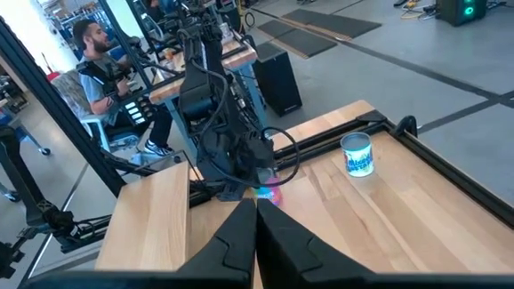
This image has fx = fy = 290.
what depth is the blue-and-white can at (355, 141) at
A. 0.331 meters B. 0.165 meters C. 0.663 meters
C

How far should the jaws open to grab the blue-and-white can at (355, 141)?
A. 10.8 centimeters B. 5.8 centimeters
B

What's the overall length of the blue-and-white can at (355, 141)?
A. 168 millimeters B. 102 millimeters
B

